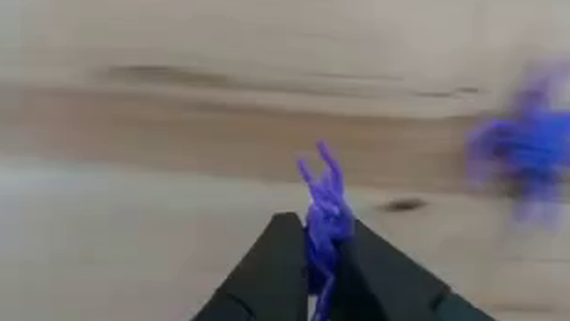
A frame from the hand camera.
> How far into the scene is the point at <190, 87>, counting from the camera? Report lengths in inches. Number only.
4.9
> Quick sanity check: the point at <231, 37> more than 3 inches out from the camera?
yes
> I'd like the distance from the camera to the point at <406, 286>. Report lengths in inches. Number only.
3.0
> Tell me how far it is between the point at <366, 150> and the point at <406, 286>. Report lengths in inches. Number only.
2.1
